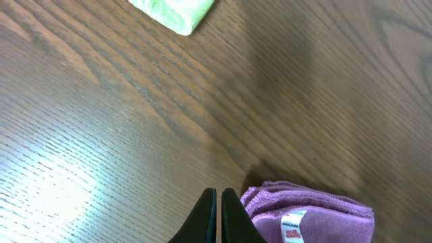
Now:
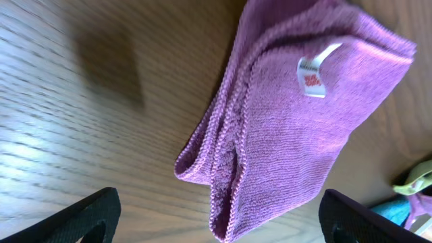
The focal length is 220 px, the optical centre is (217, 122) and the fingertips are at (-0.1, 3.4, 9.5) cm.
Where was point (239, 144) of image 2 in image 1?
out of view
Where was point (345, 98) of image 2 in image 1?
out of view
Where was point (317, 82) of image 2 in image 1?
[297, 235]
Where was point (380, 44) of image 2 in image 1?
[342, 209]
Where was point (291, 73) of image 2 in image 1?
[275, 228]
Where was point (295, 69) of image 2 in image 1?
[279, 225]
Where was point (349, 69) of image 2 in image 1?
[325, 226]
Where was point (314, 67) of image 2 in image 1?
[295, 224]
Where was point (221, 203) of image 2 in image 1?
out of view
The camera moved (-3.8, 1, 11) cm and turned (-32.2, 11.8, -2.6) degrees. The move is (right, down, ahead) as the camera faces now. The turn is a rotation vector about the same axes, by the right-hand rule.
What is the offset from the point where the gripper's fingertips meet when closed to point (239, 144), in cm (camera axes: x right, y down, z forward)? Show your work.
Match in image 1: out of view, so can't triangulate
Depth by eye ≈ 13.5 cm
Right of the camera = (x - centre x) · depth / focal length = (239 - 217) · 13.5 / 220 = 1.4 cm
Down from the camera = (y - centre y) · depth / focal length = (144 - 122) · 13.5 / 220 = 1.4 cm
Offset = (right, down, depth) - fingertips = (1.4, 1.4, 13.5) - (-0.1, 3.4, 9.5) = (1.5, -2.0, 4.0) cm
Between the fingers? no
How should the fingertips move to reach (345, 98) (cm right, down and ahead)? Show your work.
Match in image 1: out of view, so can't triangulate
Depth by eye ≈ 18.0 cm
Right of the camera = (x - centre x) · depth / focal length = (345 - 217) · 18.0 / 220 = 10.5 cm
Down from the camera = (y - centre y) · depth / focal length = (98 - 122) · 18.0 / 220 = -2.0 cm
Offset = (right, down, depth) - fingertips = (10.5, -2.0, 18.0) - (-0.1, 3.4, 9.5) = (10.6, -5.4, 8.5) cm
Between the fingers? no
